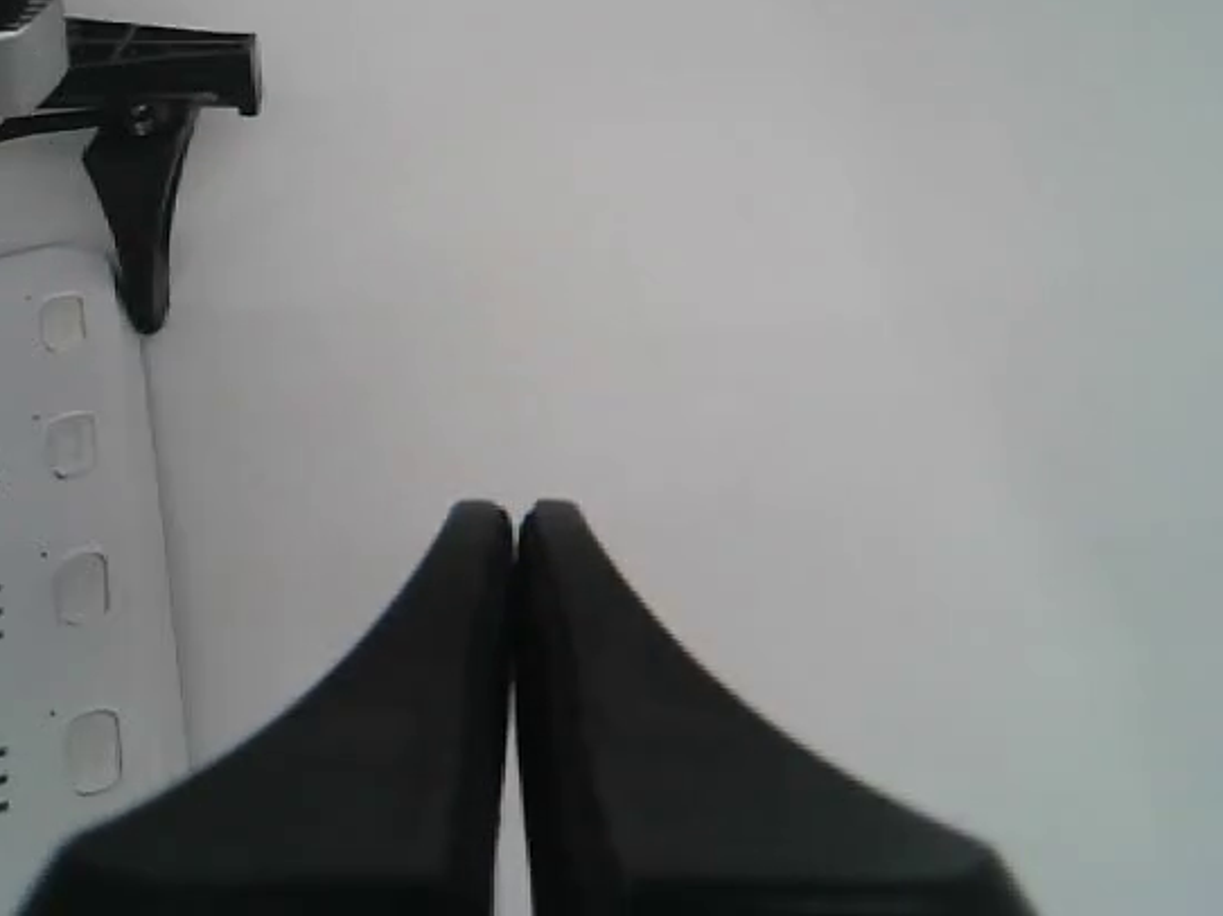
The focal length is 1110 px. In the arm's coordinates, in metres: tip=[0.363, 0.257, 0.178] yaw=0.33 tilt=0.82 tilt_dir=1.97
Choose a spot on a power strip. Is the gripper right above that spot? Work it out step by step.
Power strip: at (3, 553)
Where the gripper would land: (536, 785)
Gap right in the picture ≈ -0.141 m
Gap up in the picture ≈ 0.055 m
Picture right, in the arm's axes = (cos(yaw), sin(yaw)) = (cos(0.33), sin(0.33)) = (0.946, 0.324)
Picture up, in the arm's axes = (-sin(yaw), cos(yaw)) = (-0.324, 0.946)
Move = gap right × picture right + gap up × picture up = -0.141 × (0.946, 0.324) + 0.055 × (-0.324, 0.946) = (-0.151, 0.006) m
Goal = tip + move = (0.363, 0.257) + (-0.151, 0.006) = (0.212, 0.263) m
Length of the move = √((-0.151)² + 0.006²) = 0.151 m
Lined up (within 0.02 m)? 0.151 ≥ 0.02, so no
